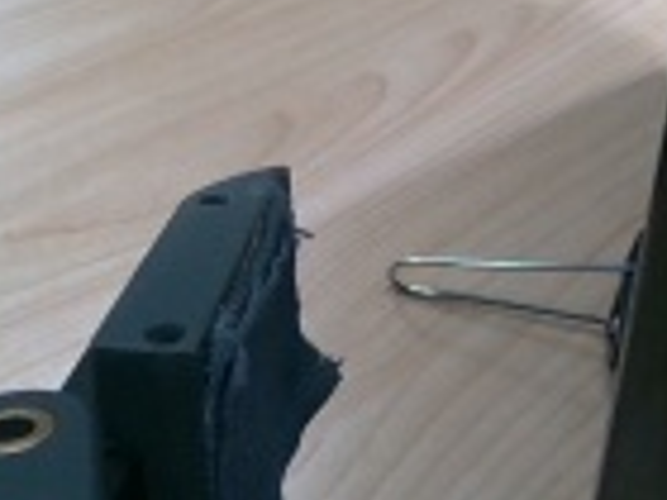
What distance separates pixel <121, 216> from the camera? About 0.30 m.
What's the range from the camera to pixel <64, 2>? About 0.35 m.
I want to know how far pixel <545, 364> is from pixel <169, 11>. About 0.17 m.
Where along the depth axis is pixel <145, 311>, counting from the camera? About 0.08 m.
